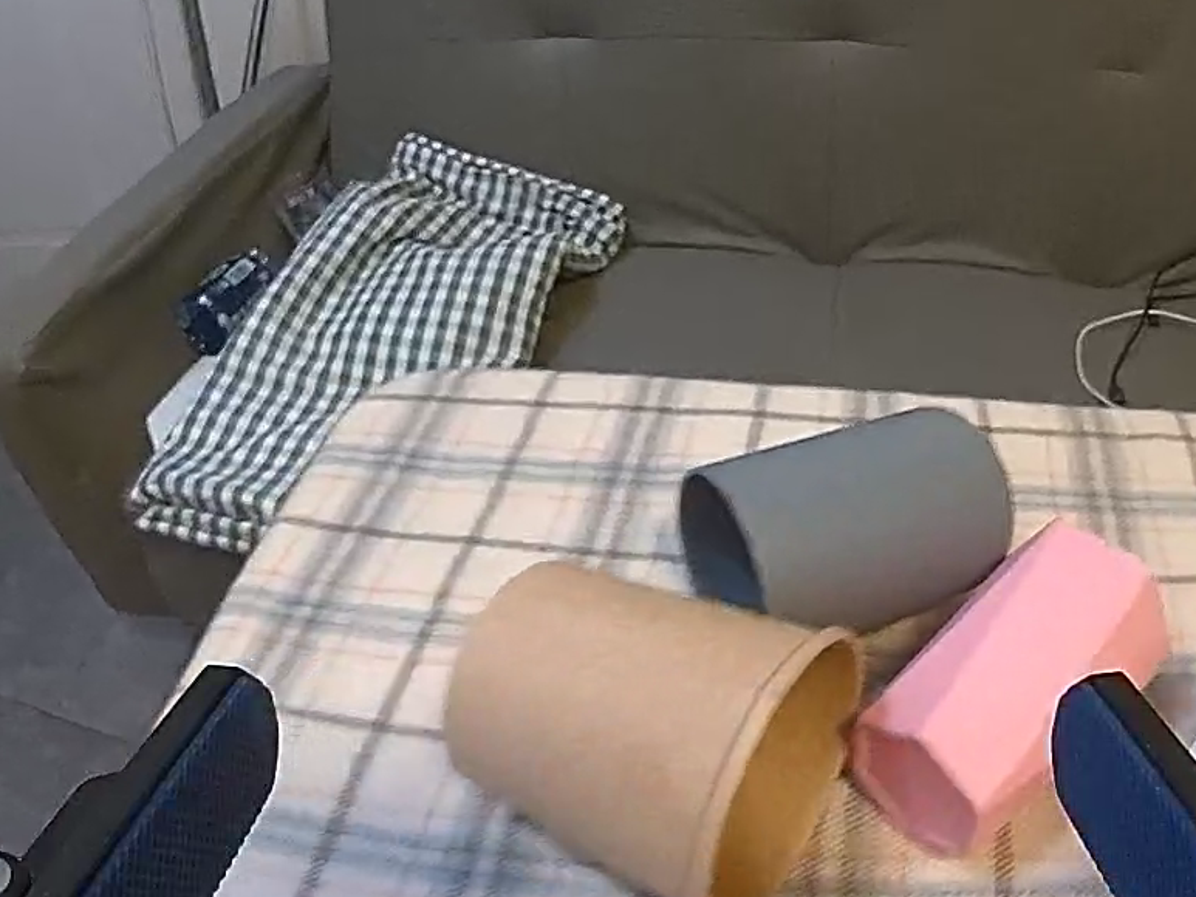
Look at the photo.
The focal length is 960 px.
1. From the camera's view, which side of the grey cup at (864, 525) should I push, right or left, to slide it toward the brown paper cup at (666, 735)?
right
2. To slide the grey cup at (864, 525) until it touches the brown paper cup at (666, 735), which way, right or left, must the grey cup at (864, 525) be pushed as seen in the image?
left
